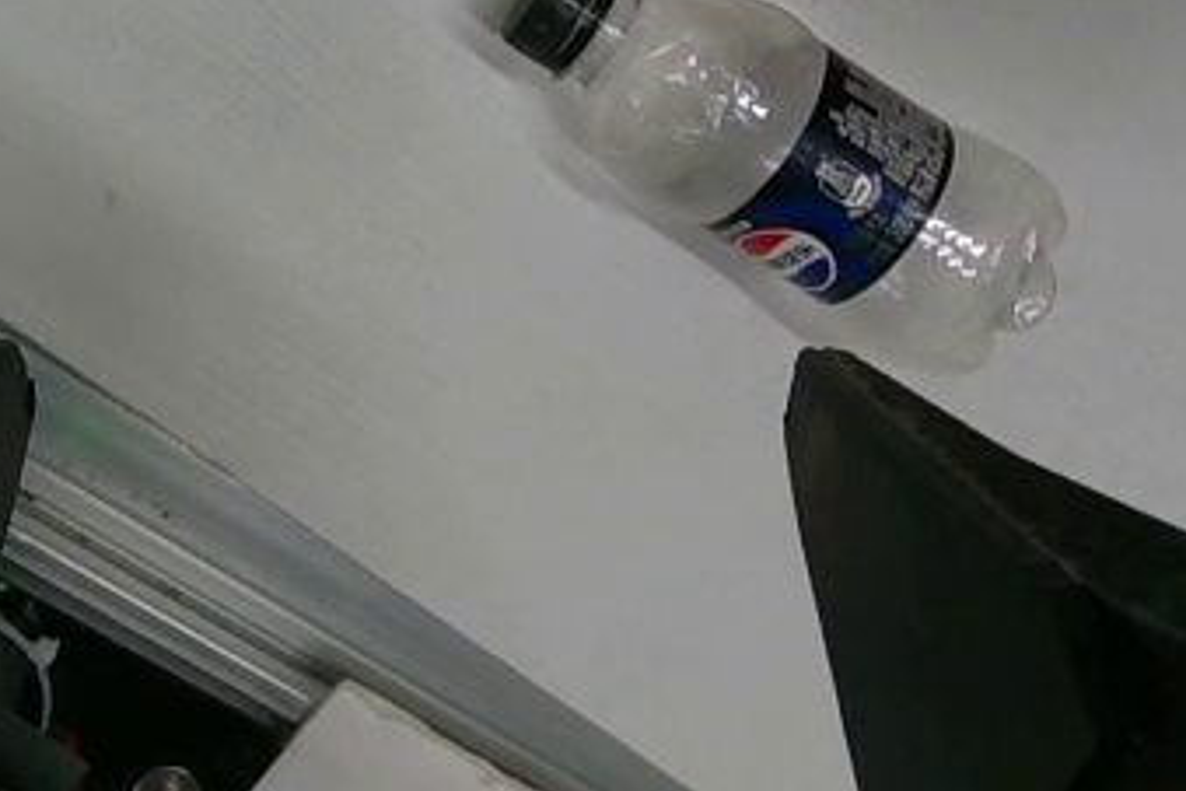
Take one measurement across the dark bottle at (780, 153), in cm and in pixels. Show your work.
Real size ≈ 5.6 cm
Edges: (722, 246), (841, 57)
Apparent size = √((841 − 722)² + (246 − 57)²) = 223 px
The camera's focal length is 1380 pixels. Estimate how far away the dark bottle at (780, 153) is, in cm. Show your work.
Depth = focal length × real size ÷ apparent size = 1380 × 5.6 ÷ 223 = 34.7 cm
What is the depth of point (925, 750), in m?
0.107
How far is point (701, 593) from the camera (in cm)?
43.2
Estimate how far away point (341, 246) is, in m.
0.389
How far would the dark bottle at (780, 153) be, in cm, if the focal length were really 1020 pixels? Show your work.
Depth = focal length × real size ÷ apparent size = 1020 × 5.6 ÷ 223 = 25.6 cm
